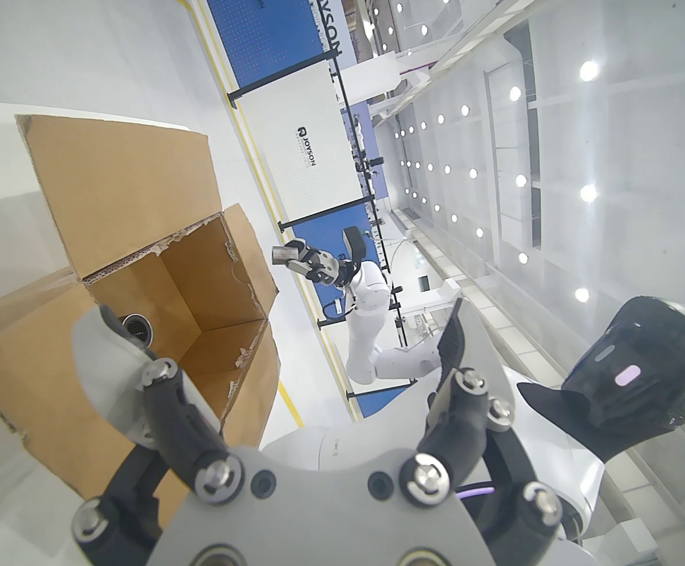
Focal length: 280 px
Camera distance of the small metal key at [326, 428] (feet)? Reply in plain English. The camera can't see the small metal key from here.
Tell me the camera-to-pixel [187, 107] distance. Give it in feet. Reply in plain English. 6.1 feet.
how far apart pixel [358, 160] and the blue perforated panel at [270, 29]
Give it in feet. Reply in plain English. Around 4.6 feet.
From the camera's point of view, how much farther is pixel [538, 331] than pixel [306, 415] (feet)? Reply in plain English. Pixel [538, 331] sits 10.1 feet further back.
